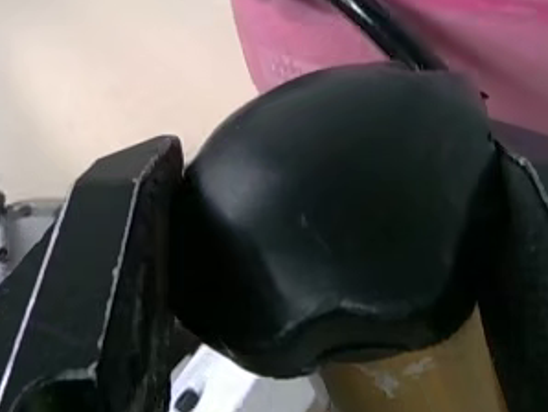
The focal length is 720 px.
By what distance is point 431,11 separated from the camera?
0.17 meters

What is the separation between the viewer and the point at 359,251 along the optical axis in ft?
0.24

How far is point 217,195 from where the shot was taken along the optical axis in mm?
82

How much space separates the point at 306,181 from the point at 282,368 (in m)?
0.02

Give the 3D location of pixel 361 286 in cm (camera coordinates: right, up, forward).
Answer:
(0.8, -0.8, 7.2)

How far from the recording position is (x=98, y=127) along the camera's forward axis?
0.39 meters

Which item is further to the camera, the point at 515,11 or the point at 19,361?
the point at 515,11

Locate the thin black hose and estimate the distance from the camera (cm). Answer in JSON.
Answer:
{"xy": [355, 0], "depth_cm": 15.4}

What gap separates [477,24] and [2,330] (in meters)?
0.14

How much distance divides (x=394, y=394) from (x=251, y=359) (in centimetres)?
2.7

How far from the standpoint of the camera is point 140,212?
74 millimetres

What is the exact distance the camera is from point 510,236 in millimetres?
80

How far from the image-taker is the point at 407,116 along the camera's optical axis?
83mm

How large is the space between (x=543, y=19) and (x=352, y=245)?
0.12 meters

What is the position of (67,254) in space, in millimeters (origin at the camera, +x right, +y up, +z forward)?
(-19, -5, 68)

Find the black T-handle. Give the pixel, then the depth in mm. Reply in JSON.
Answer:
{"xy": [333, 206], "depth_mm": 76}

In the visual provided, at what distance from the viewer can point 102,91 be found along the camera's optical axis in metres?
0.41
